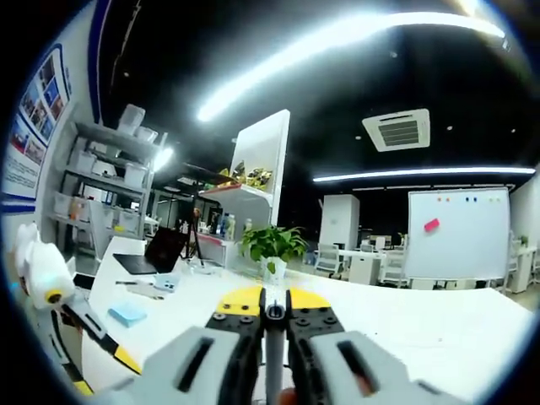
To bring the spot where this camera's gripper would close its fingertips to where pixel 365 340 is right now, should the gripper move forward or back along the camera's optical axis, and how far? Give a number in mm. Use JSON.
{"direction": "back", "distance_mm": 81}

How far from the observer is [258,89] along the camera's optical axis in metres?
2.001

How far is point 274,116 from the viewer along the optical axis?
4.961 feet

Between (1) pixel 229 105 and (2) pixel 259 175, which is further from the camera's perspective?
(1) pixel 229 105

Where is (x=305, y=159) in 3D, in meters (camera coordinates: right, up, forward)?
(0.572, 0.919, 3.656)

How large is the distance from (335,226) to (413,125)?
401.9cm

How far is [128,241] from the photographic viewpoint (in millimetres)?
1015

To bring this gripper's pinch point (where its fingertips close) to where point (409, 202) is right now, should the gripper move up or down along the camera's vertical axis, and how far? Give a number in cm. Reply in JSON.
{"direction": "up", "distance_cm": 5.9}

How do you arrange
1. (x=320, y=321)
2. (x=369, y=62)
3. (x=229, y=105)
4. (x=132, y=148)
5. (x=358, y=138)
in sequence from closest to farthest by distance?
(x=320, y=321) → (x=369, y=62) → (x=132, y=148) → (x=229, y=105) → (x=358, y=138)

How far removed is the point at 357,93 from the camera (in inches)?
68.06

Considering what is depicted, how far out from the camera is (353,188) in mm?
5174

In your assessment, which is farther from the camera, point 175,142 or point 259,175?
point 175,142

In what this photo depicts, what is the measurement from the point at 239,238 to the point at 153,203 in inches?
238.39

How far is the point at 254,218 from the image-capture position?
135.7 centimetres

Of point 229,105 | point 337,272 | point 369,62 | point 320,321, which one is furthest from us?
point 337,272

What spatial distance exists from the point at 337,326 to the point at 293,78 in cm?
229.1

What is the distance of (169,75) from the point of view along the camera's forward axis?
68.69 inches

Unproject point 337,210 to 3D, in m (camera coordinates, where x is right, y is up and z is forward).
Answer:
(1.840, -0.248, 5.331)

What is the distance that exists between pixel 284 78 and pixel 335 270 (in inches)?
121.02

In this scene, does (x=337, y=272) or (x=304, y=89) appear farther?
(x=337, y=272)

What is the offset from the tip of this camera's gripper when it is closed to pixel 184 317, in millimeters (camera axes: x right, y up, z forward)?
(-257, -247, 219)

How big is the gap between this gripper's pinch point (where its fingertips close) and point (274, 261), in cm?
77.8

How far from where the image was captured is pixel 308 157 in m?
3.578

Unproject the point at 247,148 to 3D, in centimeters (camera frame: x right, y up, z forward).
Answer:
(-29.5, 52.3, 166.4)

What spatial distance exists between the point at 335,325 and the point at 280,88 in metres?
2.421

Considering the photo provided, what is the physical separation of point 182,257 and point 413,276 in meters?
1.499

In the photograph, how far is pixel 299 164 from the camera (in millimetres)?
3939
